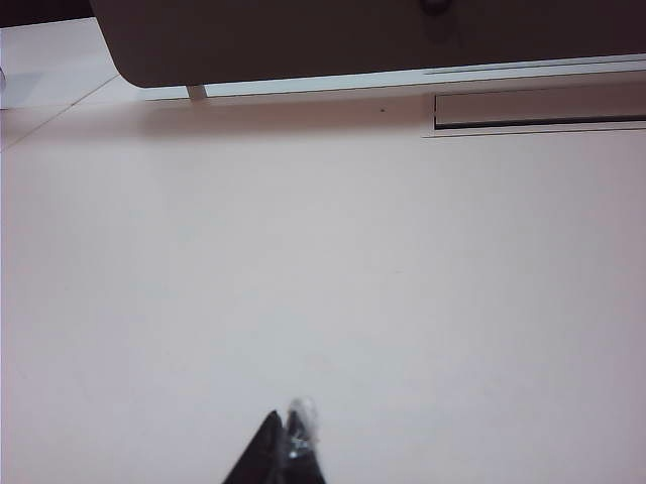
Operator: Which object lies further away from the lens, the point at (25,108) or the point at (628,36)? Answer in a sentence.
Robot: Comparing the point at (628,36) and the point at (25,108), the more distant object is the point at (25,108).
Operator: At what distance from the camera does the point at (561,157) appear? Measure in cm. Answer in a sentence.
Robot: The camera sees the point at (561,157) at a depth of 39.6 cm.
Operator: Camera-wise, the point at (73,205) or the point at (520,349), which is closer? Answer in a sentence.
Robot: Checking the point at (73,205) against the point at (520,349), the one with less depth is the point at (520,349).
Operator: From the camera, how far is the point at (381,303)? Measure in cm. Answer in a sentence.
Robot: Looking through the camera, the point at (381,303) is about 28.5 cm away.
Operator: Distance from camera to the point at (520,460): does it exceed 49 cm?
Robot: No.
